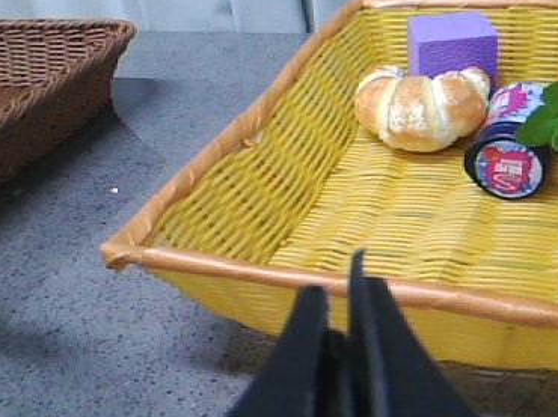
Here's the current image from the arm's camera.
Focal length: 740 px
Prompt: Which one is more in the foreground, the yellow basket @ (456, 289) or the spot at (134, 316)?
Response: The yellow basket @ (456, 289)

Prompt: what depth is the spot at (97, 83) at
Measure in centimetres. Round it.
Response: 63 centimetres

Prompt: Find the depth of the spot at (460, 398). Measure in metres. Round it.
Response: 0.08 metres

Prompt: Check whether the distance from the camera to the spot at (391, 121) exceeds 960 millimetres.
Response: No

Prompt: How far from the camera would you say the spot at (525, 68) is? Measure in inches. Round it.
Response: 23 inches

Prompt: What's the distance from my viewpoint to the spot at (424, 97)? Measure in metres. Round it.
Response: 0.49 metres

